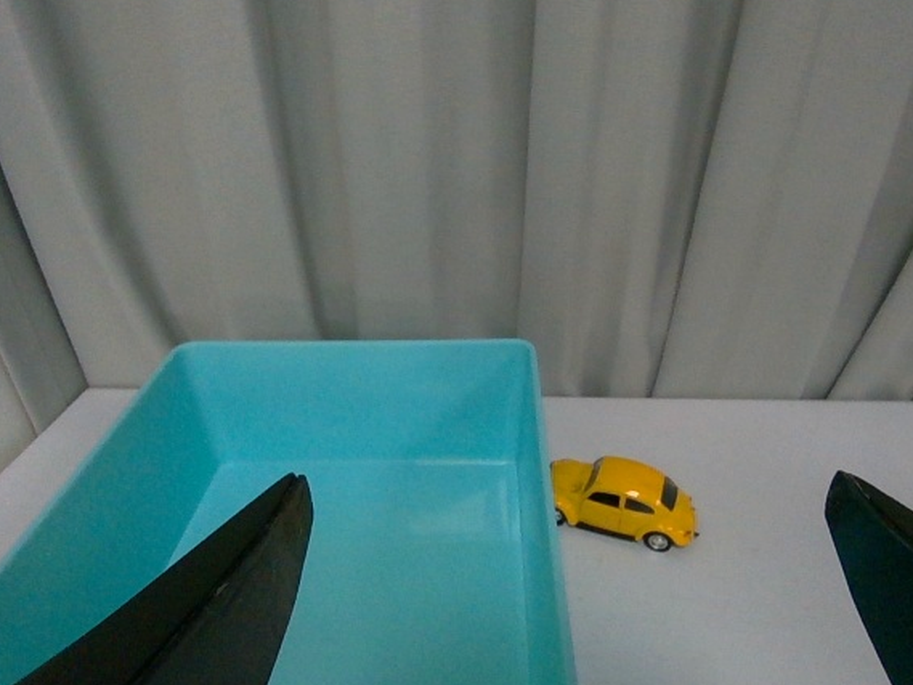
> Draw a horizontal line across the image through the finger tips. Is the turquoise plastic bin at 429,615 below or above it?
below
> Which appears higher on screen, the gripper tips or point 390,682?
the gripper tips
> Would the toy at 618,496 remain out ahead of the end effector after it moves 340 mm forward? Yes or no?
no
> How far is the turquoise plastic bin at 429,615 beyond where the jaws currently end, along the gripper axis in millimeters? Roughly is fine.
approx. 164 mm
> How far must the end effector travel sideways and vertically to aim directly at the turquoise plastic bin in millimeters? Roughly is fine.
left by 50 mm and down by 251 mm
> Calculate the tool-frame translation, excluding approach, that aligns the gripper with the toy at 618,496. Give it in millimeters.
right by 67 mm and down by 223 mm
